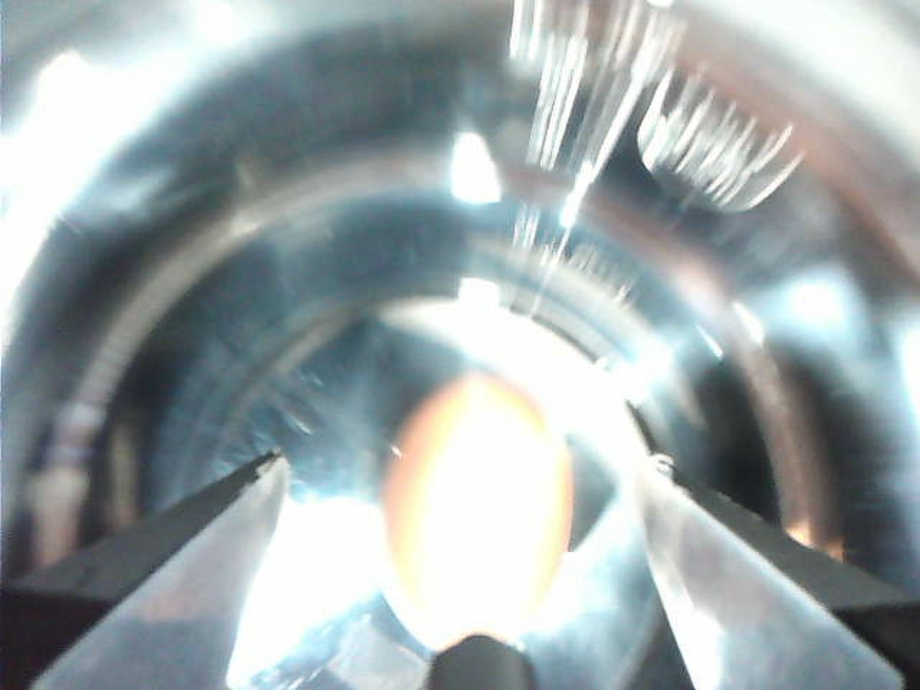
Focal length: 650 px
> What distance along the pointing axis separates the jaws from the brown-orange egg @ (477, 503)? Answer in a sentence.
The gripper's remaining advance to be level with the brown-orange egg @ (477, 503) is 0.039 m.
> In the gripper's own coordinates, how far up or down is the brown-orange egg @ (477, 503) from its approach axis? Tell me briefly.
It's 0.037 m down.
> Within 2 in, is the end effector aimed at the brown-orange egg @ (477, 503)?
Yes.
